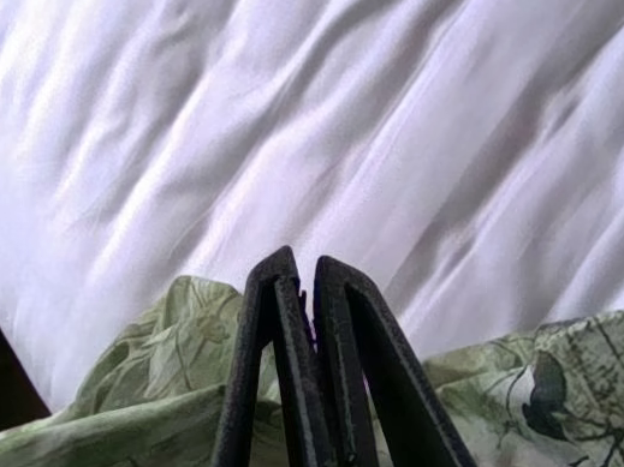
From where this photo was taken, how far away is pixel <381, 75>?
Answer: 35.6 cm
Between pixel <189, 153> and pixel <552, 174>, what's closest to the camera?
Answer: pixel <552, 174>
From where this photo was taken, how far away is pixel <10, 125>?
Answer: 53.5 cm
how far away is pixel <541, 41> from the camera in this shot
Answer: 31.6 cm
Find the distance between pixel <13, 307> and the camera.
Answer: 53.5 cm
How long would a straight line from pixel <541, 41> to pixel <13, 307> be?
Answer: 39.3 cm
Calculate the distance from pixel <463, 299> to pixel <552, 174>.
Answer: 5.8 cm
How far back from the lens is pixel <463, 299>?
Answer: 31.5 cm
